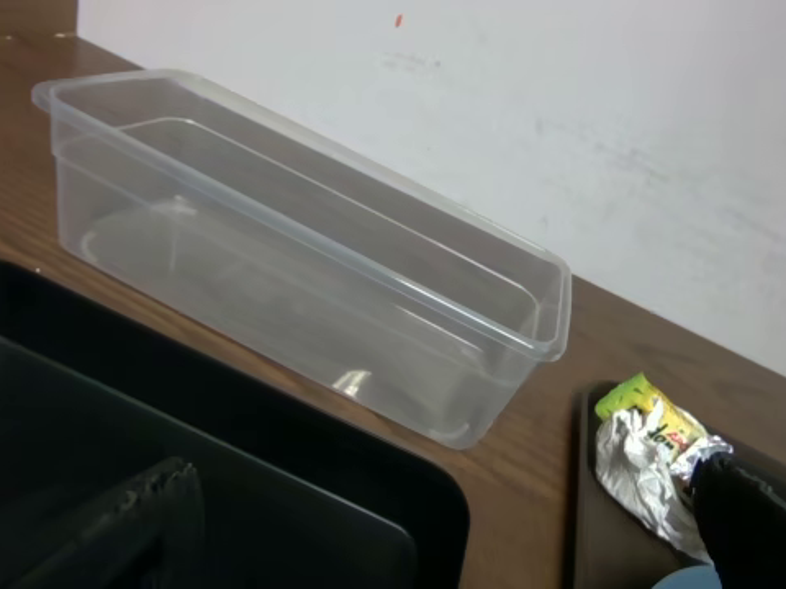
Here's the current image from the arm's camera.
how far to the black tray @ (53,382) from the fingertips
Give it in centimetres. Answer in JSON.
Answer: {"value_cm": 24.2}
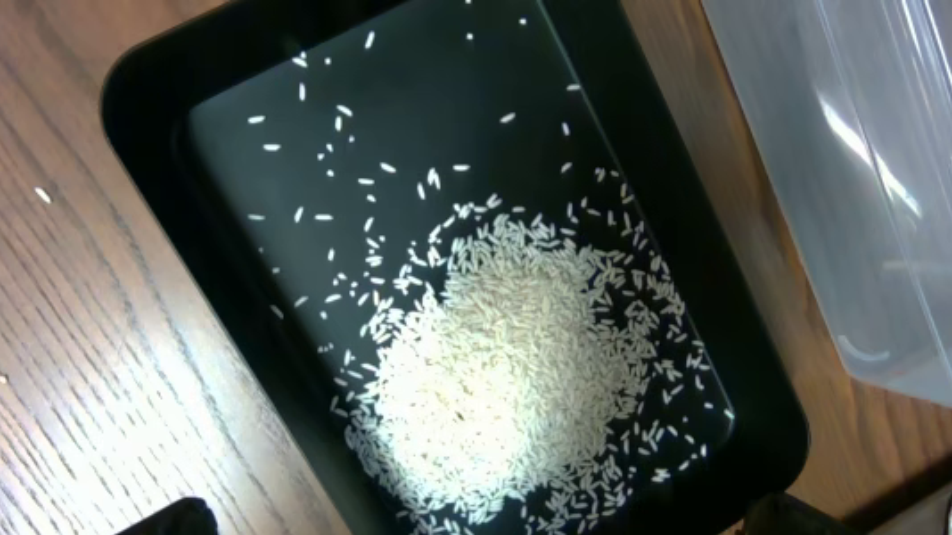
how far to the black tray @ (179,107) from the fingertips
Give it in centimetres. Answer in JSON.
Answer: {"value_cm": 20.5}
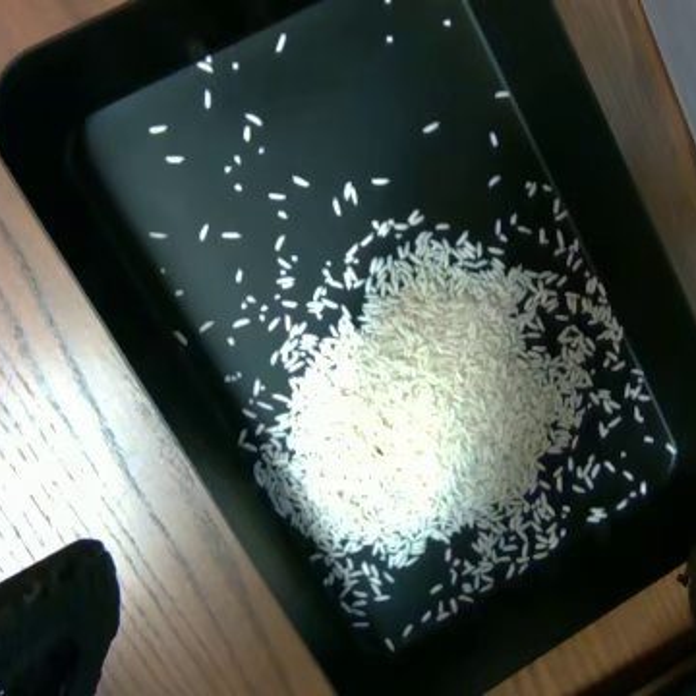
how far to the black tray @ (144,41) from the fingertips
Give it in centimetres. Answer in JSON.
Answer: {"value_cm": 19.7}
